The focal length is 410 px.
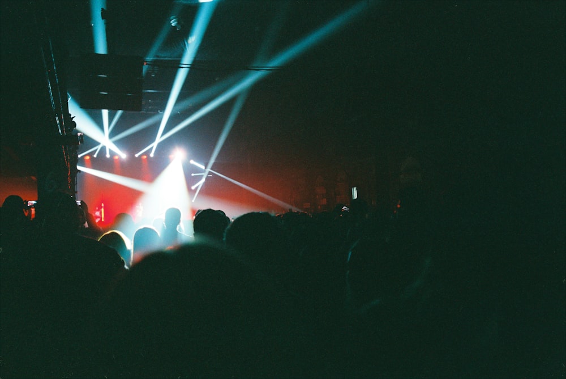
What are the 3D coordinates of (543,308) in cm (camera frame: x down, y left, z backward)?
(138, -303, -473)

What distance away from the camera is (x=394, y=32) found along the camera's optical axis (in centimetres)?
980

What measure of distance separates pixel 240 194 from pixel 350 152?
38.5 feet

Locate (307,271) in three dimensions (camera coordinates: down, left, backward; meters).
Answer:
(0.74, -0.22, -3.66)

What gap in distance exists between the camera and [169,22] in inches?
416

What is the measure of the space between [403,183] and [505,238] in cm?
612

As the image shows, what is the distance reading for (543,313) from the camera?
4.73 meters

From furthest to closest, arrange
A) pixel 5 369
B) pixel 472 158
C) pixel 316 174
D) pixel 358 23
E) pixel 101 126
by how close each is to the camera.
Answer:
pixel 101 126 → pixel 316 174 → pixel 358 23 → pixel 472 158 → pixel 5 369

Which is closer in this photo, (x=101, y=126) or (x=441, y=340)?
(x=441, y=340)

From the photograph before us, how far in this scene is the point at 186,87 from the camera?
16359mm

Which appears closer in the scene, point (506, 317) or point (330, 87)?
point (506, 317)

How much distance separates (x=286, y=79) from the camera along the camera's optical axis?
1435 cm

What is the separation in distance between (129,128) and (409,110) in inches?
608

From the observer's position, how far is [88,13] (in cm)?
992

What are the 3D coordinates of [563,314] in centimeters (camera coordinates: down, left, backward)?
(151, -339, -492)

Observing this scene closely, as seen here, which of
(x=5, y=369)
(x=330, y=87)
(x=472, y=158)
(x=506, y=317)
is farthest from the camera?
(x=330, y=87)

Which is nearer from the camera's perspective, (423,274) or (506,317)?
(423,274)

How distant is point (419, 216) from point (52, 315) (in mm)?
2750

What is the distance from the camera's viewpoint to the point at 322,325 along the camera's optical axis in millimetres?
3795

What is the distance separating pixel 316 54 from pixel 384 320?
10039 mm

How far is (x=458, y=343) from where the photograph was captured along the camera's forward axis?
3.76 meters

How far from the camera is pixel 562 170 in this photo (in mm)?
6027

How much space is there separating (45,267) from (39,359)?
1.72 feet
